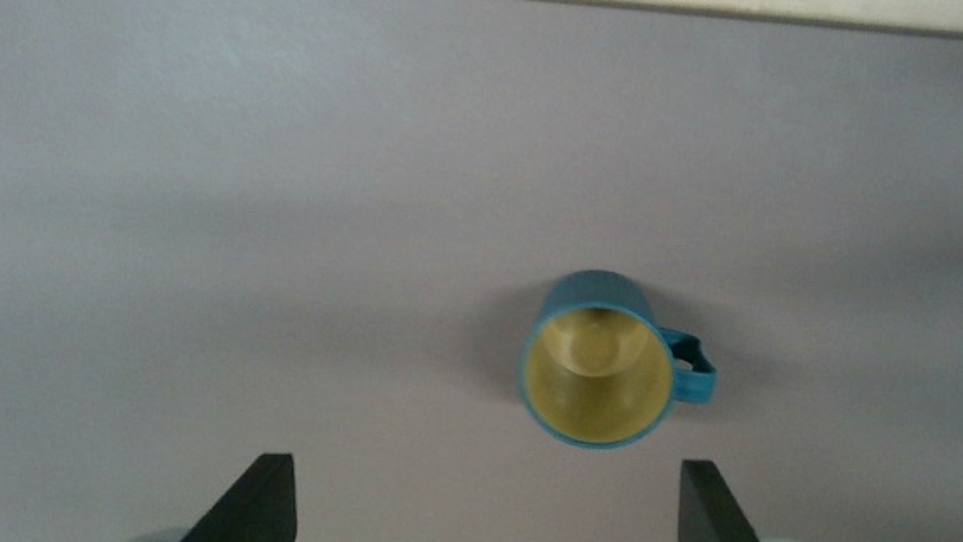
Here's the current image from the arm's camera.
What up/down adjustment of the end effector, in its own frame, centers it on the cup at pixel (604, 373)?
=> It's 41 mm down in the gripper's frame.
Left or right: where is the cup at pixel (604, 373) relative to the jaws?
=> Right, I think.
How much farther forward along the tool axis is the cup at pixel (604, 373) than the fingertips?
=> Around 253 mm to go.
